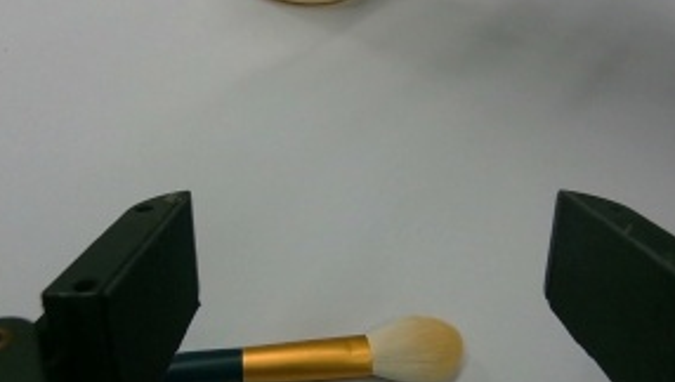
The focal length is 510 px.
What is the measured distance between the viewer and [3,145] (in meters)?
0.252

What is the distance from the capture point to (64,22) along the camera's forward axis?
1.091 feet

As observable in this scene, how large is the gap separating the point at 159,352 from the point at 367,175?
189 mm

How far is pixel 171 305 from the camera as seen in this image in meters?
0.087

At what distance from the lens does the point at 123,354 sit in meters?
0.071

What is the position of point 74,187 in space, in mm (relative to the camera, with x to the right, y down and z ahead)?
(-123, -2, 238)

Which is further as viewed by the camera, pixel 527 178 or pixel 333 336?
pixel 527 178

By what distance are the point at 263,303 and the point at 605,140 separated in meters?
0.228

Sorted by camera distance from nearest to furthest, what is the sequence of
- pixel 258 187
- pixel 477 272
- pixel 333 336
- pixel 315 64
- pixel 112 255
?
1. pixel 112 255
2. pixel 333 336
3. pixel 477 272
4. pixel 258 187
5. pixel 315 64

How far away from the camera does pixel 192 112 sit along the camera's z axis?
0.284 meters

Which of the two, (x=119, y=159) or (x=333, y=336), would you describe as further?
(x=119, y=159)

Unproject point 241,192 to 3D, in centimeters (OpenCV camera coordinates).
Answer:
(-4.6, 0.1, 24.7)

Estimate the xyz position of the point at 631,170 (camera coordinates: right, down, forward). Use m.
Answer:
(0.166, -0.011, 0.290)

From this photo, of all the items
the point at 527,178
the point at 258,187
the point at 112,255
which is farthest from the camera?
the point at 527,178

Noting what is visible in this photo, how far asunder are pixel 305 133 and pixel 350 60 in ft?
0.266

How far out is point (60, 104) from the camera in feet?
0.906

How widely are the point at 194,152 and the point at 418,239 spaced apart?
0.121m

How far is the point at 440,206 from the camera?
255 millimetres

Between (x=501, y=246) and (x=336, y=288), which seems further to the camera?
(x=501, y=246)

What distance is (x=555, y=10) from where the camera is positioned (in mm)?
418

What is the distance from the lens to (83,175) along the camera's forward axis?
0.797 feet

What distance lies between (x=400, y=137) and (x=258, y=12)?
15.5 cm

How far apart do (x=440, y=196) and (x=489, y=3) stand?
23.1 cm
